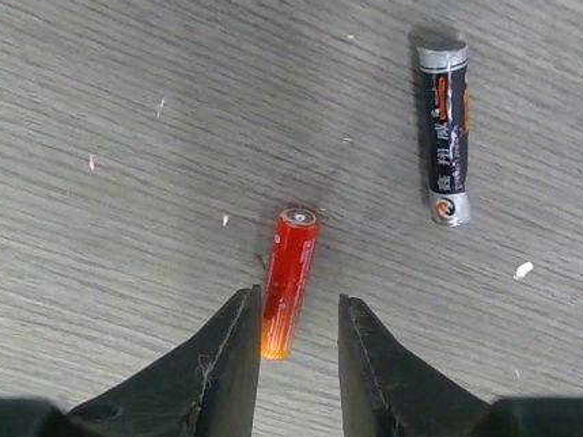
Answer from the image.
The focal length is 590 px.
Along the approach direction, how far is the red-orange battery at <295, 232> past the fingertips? 12 millimetres
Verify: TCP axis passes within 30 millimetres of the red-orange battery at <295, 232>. yes
